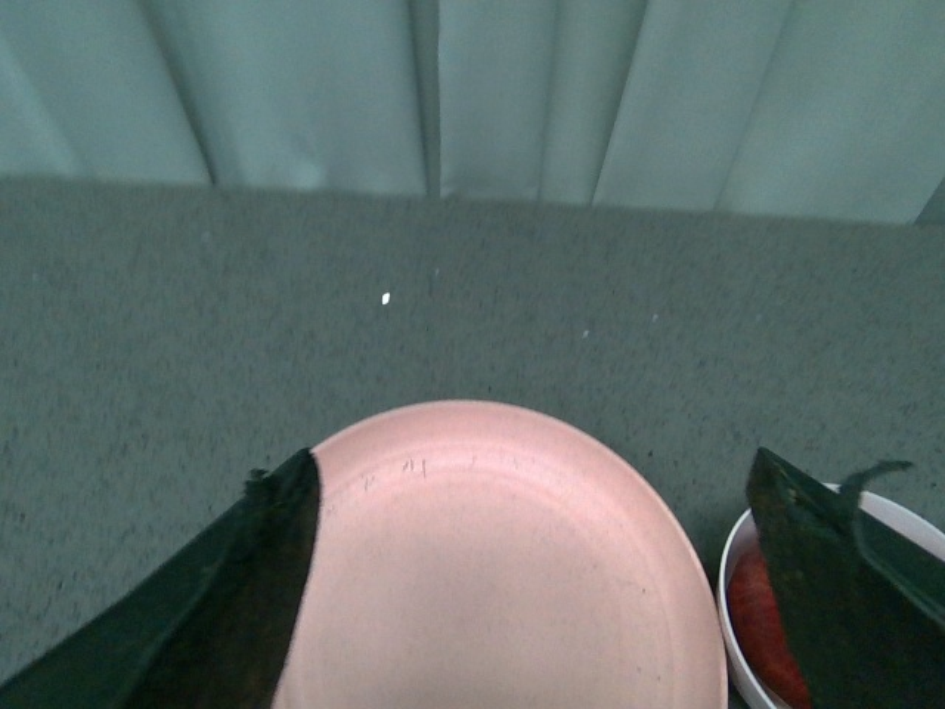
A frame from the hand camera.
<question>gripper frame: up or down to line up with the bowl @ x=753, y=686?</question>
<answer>Down</answer>
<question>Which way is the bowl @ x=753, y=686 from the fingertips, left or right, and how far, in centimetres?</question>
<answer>10.2 cm right</answer>
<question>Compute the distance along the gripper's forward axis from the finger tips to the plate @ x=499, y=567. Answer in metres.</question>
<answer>~0.124 m</answer>
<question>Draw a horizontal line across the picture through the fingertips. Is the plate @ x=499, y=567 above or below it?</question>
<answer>Below</answer>
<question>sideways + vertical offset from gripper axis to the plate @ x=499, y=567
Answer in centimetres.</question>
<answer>0.4 cm right; 16.7 cm down</answer>
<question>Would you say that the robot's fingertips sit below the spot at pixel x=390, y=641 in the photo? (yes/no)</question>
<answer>No</answer>
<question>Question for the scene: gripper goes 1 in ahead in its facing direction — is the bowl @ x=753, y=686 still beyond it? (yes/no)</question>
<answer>Yes</answer>
